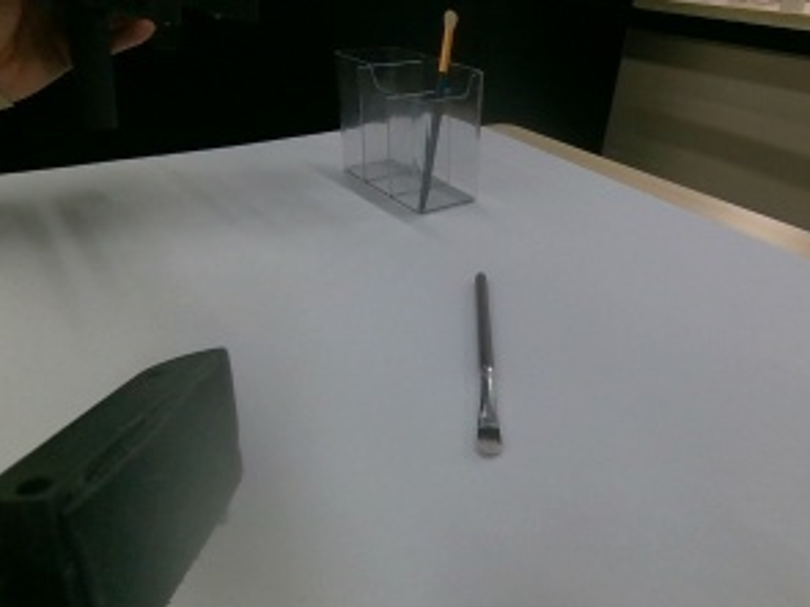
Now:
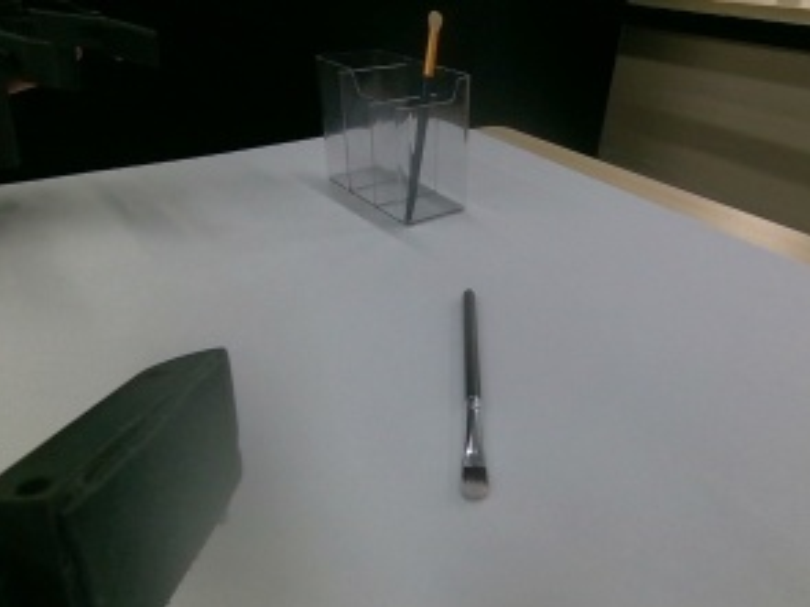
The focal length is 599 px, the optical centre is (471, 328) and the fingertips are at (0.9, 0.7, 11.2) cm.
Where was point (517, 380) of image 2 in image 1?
[527, 367]
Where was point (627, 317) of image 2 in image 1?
[631, 302]
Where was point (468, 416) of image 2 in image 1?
[482, 386]
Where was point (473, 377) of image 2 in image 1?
[487, 354]
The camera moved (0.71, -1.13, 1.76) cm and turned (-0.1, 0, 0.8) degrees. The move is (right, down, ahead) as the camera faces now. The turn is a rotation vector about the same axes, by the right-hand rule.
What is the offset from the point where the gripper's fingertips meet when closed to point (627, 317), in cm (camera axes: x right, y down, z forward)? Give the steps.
Match in image 1: (631, 302)
Lens distortion: small
Without the rotation = (631, 302) rotated by (0.1, 0, -0.8) degrees = (631, 299)
Shift in y = 299 - 317 = -18 px
Pixels from centre = 299 - 328 = -29 px
Depth = (focal length · move down - pixels from centre · move ahead) / shift = (599 · (-1.13) - (-29) · 1.76) / (-18) = (-676.87 - (-51.04)) / (-18) = -625.83 / (-18) = 34.8 cm
Right of the camera = (x - centre x) · depth / focal length = (627 - 471) · 34.8 / 599 = 9.1 cm
Down from the camera = (y - centre y) · depth / focal length = (317 - 328) · 34.8 / 599 = -0.6 cm
Offset = (right, down, depth) - fingertips = (9.1, -0.6, 34.8) - (0.9, 0.7, 11.2) = (8.2, -1.3, 23.6) cm
Between the fingers? no
